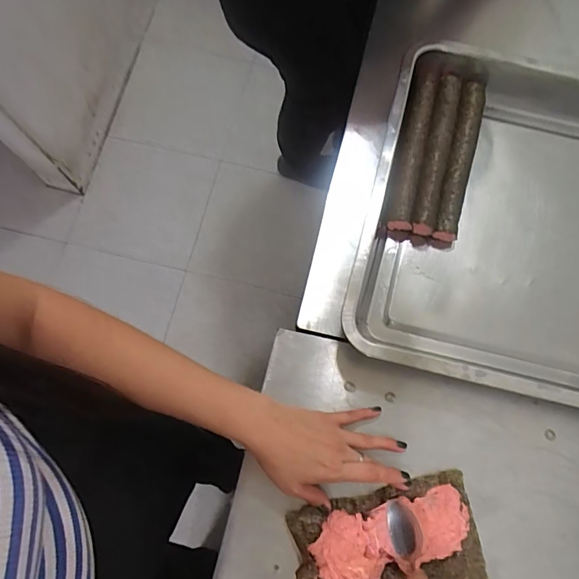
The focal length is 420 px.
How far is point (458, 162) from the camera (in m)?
0.481
